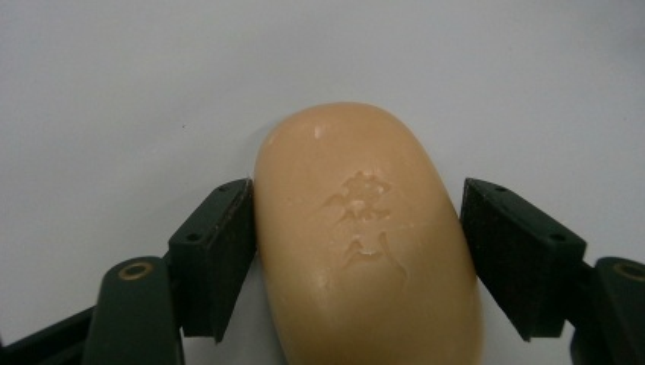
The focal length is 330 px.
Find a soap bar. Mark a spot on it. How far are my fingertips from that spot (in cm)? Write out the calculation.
Where the fingertips would meet: at (350, 204), depth ≈ 11.4 cm
Soap bar: at (370, 280), depth ≈ 7.3 cm
Ahead = object depth − fingertip depth = 7.3 − 11.4 = -4.1 cm
Right of the fingertips ≈ 0.1 cm
Down from the fingertips ≈ 1.4 cm
Straight-line distance = √(ahead² + right² + down²) = √((-4.1)² + 0.1² + 1.4²) = 4.3 cm
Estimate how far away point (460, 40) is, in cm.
14.7
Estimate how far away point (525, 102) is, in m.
0.136
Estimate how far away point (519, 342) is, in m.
0.102
